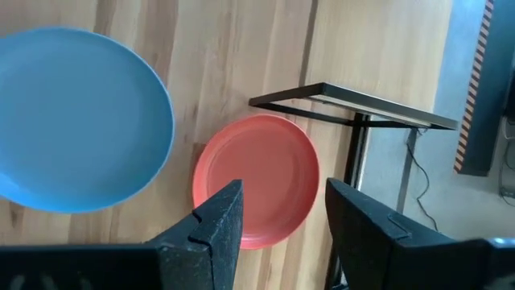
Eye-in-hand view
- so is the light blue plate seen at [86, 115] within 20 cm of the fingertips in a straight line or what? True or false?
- false
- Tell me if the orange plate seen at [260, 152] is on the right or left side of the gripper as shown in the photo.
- left
